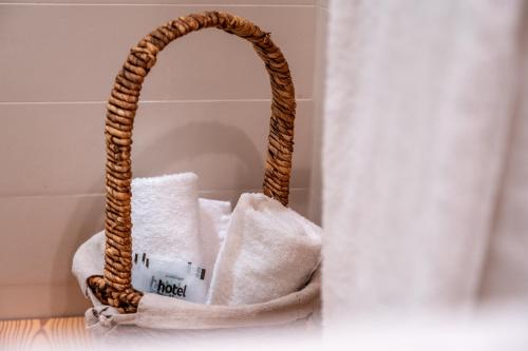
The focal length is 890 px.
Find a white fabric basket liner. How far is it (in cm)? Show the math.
Pixel: (190, 310)
Endpoints: (82, 291), (317, 312)
Apparent size = √((317 - 82)² + (312 - 291)²) = 236 px
Physical size ≈ 23.7 cm
Distance = focal length × physical size / apparent size = 890 × 23.7 / 236 = 89.4 cm
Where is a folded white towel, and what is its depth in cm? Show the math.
Pixel: (264, 253)
Endpoints: (218, 304), (298, 214)
Apparent size = √((298 - 218)² + (304 - 214)²) = 120 px
Physical size ≈ 12.8 cm
Distance = focal length × physical size / apparent size = 890 × 12.8 / 120 = 94.9 cm
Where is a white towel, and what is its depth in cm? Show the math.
Pixel: (177, 220)
Endpoints: (132, 187), (218, 251)
Apparent size = √((218 - 132)² + (251 - 187)²) = 107 px
Physical size ≈ 12.1 cm
Distance = focal length × physical size / apparent size = 890 × 12.1 / 107 = 100.6 cm
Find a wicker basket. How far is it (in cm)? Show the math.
Pixel: (121, 140)
Endpoints: (88, 284), (252, 24)
Apparent size = √((252 - 88)² + (284 - 24)²) = 307 px
Physical size ≈ 31.4 cm
Distance = focal length × physical size / apparent size = 890 × 31.4 / 307 = 91.0 cm
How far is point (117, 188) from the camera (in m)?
0.896
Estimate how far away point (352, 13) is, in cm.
62.6
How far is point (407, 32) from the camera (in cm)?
58.7
